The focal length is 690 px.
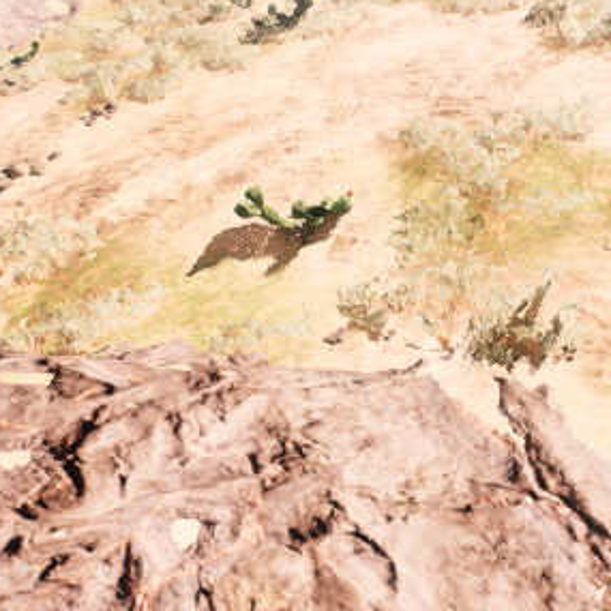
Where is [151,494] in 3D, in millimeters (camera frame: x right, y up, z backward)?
(-331, -421, -1662)

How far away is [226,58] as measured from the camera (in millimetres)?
8896

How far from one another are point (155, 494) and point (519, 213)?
10.9 feet

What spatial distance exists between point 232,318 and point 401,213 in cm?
145

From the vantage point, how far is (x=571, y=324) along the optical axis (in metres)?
3.20

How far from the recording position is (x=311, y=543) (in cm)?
159

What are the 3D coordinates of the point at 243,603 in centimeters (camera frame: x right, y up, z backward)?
(-11, -57, -139)

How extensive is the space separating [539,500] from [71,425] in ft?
4.23

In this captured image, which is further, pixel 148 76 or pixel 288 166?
pixel 148 76

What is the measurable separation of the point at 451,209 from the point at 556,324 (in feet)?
4.80

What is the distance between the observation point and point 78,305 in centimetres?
475

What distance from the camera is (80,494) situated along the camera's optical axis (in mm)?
1621

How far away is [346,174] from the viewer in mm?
5409

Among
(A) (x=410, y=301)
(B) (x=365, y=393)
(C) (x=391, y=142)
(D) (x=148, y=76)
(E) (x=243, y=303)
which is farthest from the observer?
(D) (x=148, y=76)

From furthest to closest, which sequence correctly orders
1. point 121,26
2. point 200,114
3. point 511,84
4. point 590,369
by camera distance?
point 121,26, point 200,114, point 511,84, point 590,369

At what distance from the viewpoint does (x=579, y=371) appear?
2.86m

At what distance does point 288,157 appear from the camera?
6.01 m

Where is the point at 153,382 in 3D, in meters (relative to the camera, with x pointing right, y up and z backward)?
(-0.44, -0.23, -2.20)

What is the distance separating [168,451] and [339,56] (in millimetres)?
7269

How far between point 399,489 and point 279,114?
5.59 metres

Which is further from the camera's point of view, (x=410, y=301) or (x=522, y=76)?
(x=522, y=76)

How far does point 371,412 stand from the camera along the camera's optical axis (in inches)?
91.7

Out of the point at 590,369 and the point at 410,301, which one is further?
the point at 410,301
